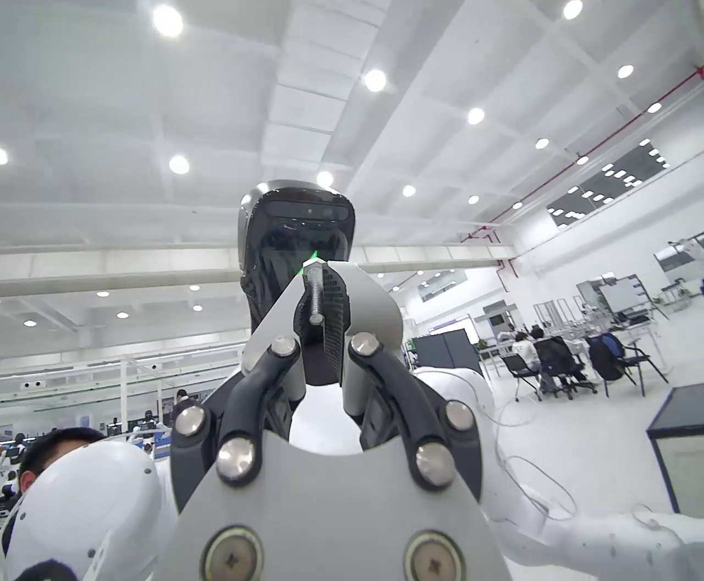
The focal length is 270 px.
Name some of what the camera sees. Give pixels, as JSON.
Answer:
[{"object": "bolt", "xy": [314, 294]}]

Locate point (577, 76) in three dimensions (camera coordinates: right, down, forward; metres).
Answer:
(3.344, -2.844, 3.211)

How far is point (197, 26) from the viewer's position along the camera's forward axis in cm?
212.3

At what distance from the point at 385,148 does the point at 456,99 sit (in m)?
1.087

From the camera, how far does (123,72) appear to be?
2258 millimetres

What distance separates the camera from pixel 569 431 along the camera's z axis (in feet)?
8.327

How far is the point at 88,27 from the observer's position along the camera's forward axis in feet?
6.195

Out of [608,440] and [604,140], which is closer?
[608,440]

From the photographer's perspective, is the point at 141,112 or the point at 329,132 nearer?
the point at 141,112

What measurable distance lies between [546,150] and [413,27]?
3.586m

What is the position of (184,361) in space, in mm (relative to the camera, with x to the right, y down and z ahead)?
(-3049, 1583, 5322)

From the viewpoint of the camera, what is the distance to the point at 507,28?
101.39 inches

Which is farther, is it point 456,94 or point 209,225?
point 209,225

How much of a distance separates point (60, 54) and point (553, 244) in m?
8.169

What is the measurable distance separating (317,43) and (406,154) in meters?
1.961

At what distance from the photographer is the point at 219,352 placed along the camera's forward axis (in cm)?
550.6

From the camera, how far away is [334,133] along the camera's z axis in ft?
11.144

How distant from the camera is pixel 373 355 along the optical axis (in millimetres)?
83
